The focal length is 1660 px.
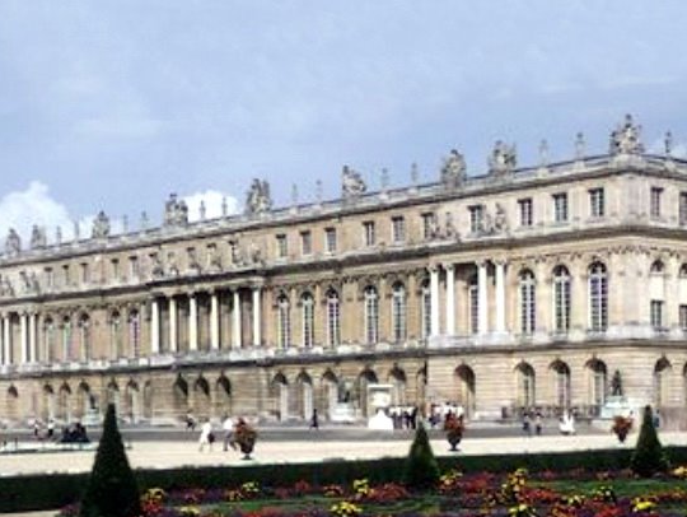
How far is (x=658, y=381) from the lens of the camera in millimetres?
71372

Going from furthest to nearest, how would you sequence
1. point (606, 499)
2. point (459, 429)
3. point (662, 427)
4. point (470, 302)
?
1. point (470, 302)
2. point (662, 427)
3. point (459, 429)
4. point (606, 499)

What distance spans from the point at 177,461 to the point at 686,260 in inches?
1480

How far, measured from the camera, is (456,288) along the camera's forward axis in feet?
256

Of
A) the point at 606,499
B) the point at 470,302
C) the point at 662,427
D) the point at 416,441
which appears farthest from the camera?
the point at 470,302

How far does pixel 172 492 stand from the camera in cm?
3035

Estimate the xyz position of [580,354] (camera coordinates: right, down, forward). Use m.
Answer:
(10.37, 4.20, 72.21)

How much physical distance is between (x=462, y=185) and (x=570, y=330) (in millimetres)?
10048

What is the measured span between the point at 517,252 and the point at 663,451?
4061cm

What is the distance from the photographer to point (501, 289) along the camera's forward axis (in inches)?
2983

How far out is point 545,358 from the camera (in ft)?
242

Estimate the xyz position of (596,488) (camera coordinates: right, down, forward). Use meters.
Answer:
(4.56, 4.15, 29.79)

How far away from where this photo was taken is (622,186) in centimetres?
7065

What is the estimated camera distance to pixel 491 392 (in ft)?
248

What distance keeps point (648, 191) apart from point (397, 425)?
1486 centimetres

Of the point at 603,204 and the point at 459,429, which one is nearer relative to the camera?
the point at 459,429

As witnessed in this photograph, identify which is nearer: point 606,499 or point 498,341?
point 606,499

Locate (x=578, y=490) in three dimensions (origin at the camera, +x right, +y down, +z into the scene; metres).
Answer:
(4.15, 4.10, 29.13)

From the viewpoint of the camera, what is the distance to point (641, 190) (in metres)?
71.1

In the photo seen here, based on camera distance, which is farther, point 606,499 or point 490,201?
point 490,201

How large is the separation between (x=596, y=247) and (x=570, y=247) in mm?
1502

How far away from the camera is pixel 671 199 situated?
238 feet

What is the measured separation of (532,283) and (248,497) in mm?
46448
